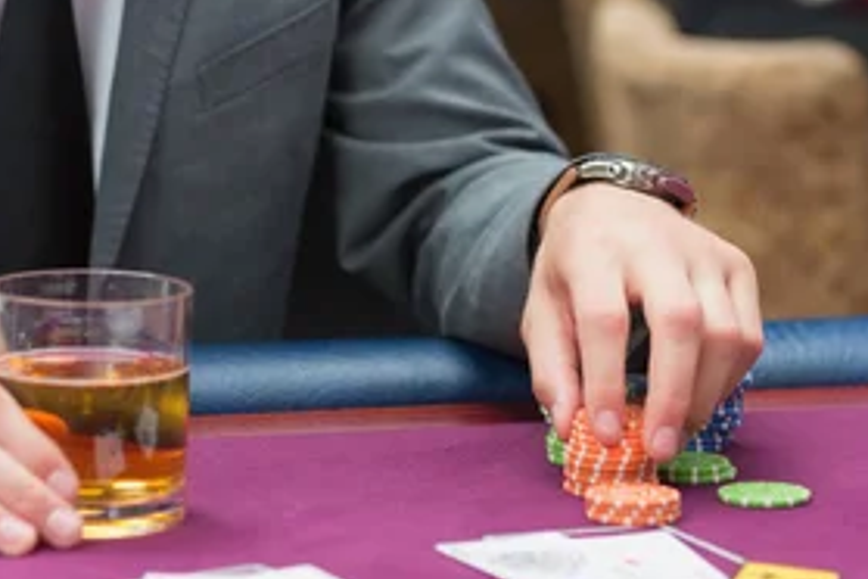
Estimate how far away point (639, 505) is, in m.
1.62
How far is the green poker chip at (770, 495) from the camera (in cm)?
165.8
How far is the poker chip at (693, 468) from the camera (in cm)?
169.1
